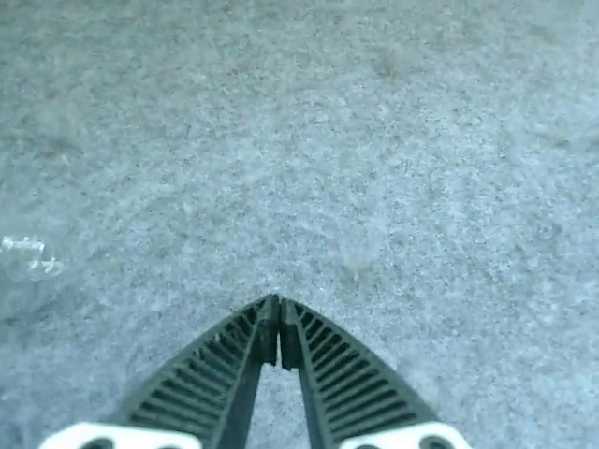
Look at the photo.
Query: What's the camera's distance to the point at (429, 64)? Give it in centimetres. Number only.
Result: 26.5
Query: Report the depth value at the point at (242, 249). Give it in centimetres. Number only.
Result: 18.8
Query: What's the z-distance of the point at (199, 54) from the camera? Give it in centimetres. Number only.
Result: 25.3
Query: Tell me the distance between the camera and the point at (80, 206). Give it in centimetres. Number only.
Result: 19.4
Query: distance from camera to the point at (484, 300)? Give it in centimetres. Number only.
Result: 18.3
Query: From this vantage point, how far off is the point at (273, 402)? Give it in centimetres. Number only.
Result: 15.7
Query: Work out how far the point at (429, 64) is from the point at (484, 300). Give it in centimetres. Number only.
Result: 15.7
